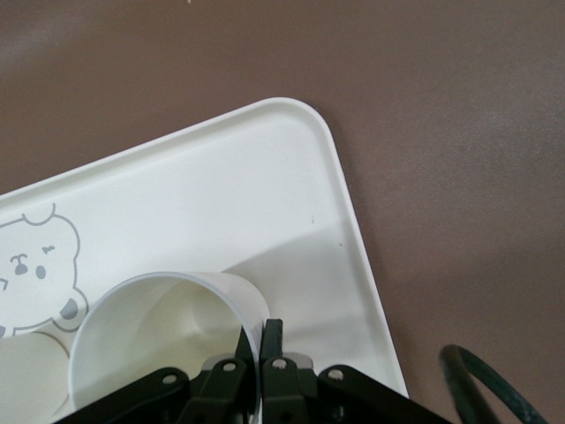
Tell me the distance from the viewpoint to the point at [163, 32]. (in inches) roughly 9.0 inches
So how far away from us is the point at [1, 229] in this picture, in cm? roughly 24.5 centimeters
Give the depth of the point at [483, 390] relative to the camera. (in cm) roughly 18.4 centimeters
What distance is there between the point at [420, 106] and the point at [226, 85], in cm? roughly 12.1 centimeters
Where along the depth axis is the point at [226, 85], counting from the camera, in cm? roughly 22.0 centimeters
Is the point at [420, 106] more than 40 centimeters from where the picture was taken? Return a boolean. false
